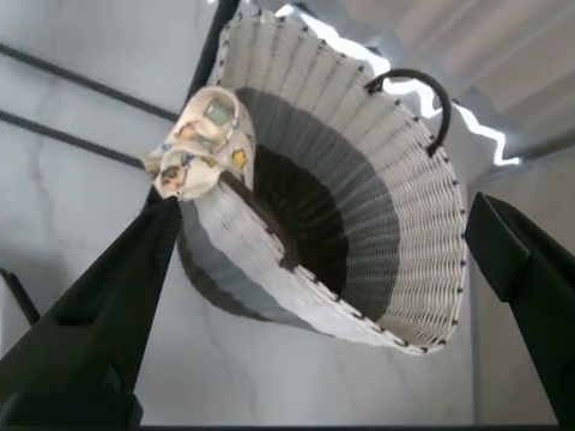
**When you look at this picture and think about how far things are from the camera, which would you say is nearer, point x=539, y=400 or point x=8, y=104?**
Point x=8, y=104

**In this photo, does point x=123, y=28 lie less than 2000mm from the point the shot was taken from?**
Yep

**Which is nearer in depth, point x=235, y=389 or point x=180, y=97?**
Point x=235, y=389

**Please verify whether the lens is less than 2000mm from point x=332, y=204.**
Yep

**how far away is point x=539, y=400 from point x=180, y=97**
About 1138mm

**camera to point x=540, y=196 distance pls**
About 1091mm

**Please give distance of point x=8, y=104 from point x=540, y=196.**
About 1329mm

